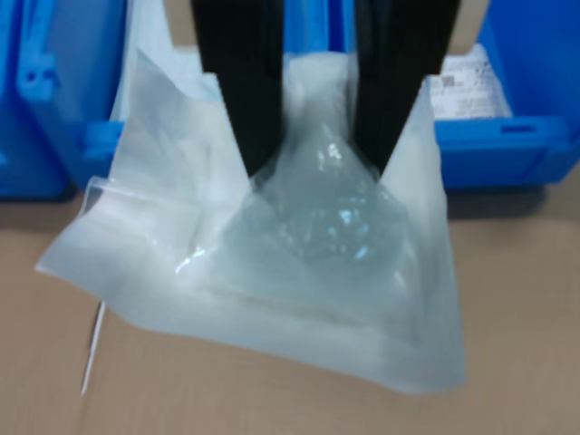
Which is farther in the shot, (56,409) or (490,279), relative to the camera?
(490,279)

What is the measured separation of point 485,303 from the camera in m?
0.32

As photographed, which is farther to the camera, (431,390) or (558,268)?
(558,268)

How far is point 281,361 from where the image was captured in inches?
11.72

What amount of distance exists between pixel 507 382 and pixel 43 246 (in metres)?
0.28

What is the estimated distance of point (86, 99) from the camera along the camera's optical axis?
33.0 centimetres

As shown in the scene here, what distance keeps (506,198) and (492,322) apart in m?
0.09

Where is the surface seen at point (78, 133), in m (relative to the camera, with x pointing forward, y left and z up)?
(0.305, 0.116, 0.045)

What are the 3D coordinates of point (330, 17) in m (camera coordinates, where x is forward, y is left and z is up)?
(0.294, -0.020, 0.104)

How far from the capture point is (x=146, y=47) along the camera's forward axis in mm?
402

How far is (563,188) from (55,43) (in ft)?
1.05

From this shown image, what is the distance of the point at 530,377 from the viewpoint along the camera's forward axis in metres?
0.29

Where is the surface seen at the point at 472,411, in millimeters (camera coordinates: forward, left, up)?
(283, -90, -98)

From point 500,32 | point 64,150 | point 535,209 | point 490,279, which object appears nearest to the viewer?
point 64,150

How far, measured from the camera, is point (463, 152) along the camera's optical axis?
320 millimetres

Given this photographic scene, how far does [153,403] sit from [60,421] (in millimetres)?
45

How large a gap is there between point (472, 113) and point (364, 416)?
0.666 feet

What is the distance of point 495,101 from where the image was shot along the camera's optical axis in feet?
1.22

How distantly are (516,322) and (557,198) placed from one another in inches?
3.94

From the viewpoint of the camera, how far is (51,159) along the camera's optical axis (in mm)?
322

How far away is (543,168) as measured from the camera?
1.104ft

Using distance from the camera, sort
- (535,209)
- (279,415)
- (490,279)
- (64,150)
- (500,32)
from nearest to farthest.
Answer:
(279,415) < (64,150) < (490,279) < (535,209) < (500,32)
